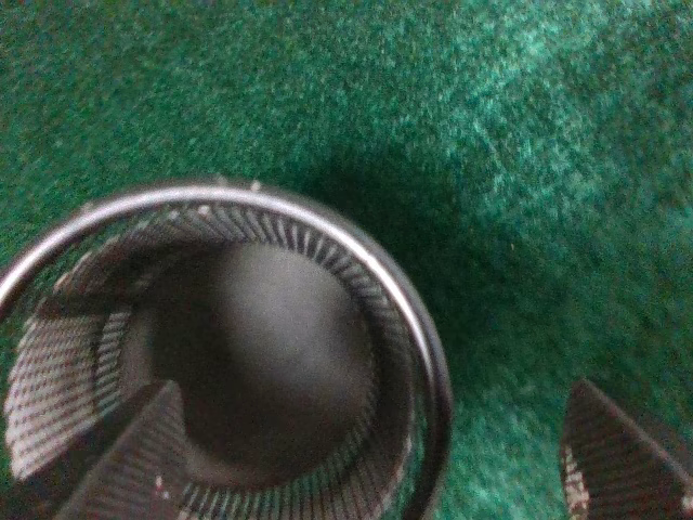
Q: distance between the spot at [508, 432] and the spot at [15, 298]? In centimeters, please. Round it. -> I'd say 16 cm.
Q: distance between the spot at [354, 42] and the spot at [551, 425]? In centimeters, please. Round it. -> I'd say 14 cm.
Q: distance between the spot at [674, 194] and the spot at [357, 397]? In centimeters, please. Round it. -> I'd say 13 cm.
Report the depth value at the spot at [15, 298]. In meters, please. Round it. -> Roughly 0.12 m from the viewpoint.
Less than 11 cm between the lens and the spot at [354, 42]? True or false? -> false
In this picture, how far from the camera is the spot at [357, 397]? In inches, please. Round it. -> Somewhere near 8 in.
